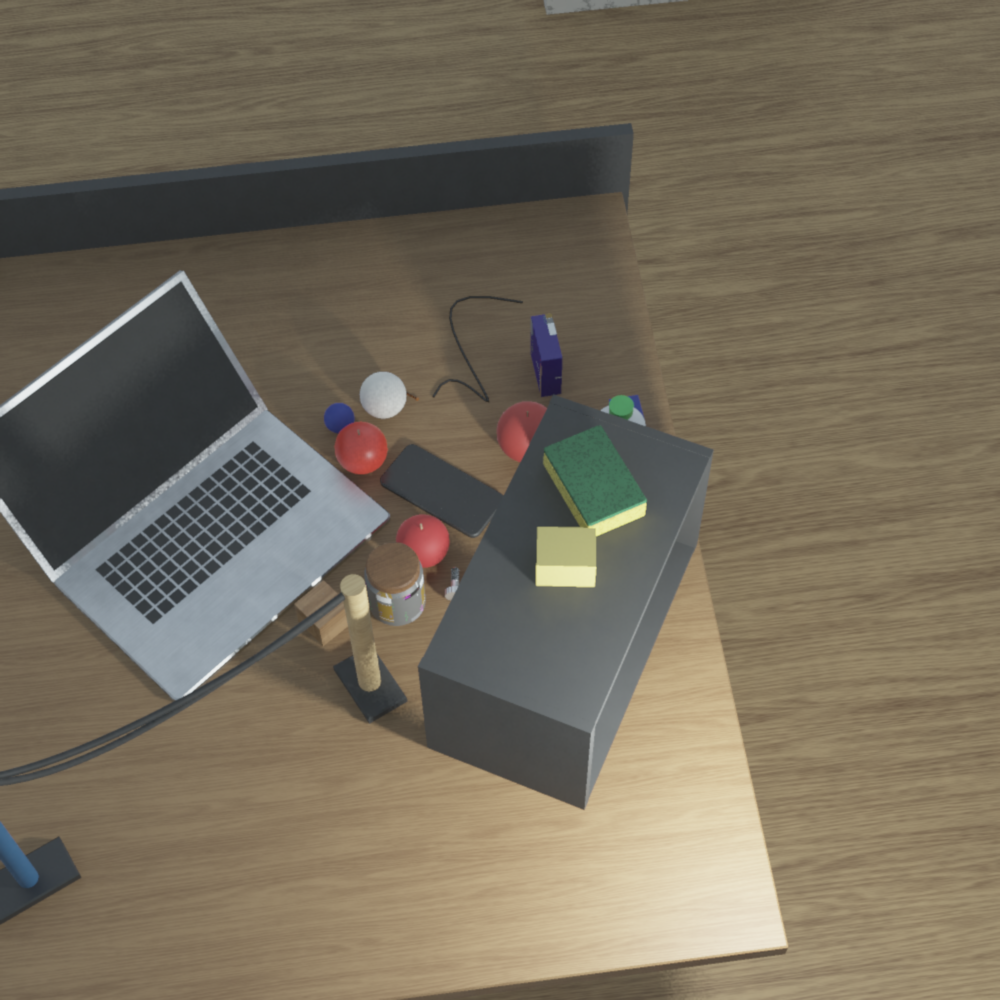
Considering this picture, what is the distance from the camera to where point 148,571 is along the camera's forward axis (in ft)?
6.974

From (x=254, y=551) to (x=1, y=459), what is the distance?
12.74 inches

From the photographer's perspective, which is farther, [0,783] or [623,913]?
[623,913]

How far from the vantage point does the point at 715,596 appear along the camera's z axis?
2.848 meters

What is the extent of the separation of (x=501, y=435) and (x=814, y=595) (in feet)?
2.891

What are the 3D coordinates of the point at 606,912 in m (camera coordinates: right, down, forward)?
(0.119, 0.459, 1.909)

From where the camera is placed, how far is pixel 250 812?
6.477ft

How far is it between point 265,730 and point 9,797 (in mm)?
303

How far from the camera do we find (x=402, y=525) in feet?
6.933

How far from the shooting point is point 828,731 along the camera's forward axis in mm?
2720

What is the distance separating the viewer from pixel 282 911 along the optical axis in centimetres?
191.3

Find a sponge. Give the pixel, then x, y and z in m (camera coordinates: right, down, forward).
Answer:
(594, 480), at (0.105, -0.022, 1.906)

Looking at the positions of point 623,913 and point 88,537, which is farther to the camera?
point 88,537

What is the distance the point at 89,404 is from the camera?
2102 millimetres

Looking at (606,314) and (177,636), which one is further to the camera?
(606,314)

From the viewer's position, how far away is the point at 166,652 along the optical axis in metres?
2.069

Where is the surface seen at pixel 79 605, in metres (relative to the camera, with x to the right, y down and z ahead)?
(-0.516, 0.129, 2.103)

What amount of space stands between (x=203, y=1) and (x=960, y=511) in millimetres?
1886

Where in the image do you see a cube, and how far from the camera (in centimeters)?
(330, 621), 205.3 centimeters
